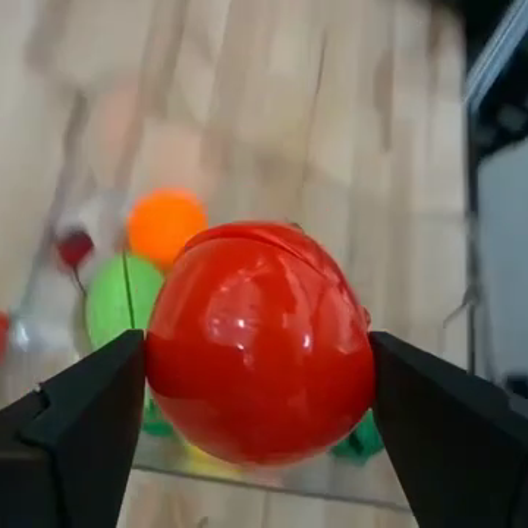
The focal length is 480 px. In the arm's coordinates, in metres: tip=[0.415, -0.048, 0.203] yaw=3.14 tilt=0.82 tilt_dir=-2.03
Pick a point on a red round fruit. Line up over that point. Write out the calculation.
Red round fruit: at (261, 345)
Going straight down, the gripper lands at: (256, 351)
Gap right in the picture ≈ -0.006 m
Gap up in the picture ≈ -0.001 m
Picture right, in the arm's axes = (cos(yaw), sin(yaw)) = (cos(3.14), sin(3.14)) = (-1.000, 0.002)
Picture up, in the arm's axes = (-sin(yaw), cos(yaw)) = (-0.002, -1.000)
Move = gap right × picture right + gap up × picture up = -0.006 × (-1.000, 0.002) + (-0.001) × (-0.002, -1.000) = (0.006, 0.001) m
Target = tip + move = (0.415, -0.048) + (0.006, 0.001) = (0.421, -0.047) m
Length of the move = √(0.006² + 0.001²) = 0.006 m
Lined up to begin with (within 0.02 m)? 0.006 < 0.02, so yes
